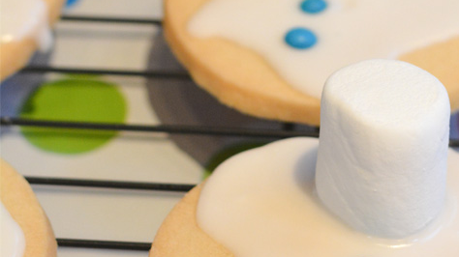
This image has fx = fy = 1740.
### For pixel (150, 51) and pixel (405, 121), how much farther from the camera is the first?
Something like 10.1 cm.

### How far do you reckon the marshmallow near (383, 148) is from pixel (303, 211)?
Close to 3.1 cm.

### Identify the one closer to the camera: the marshmallow near (383, 148) or pixel (259, 16).
The marshmallow near (383, 148).

### From this vantage point, how far off is pixel (303, 211)?
Somewhere near 36.5 cm.

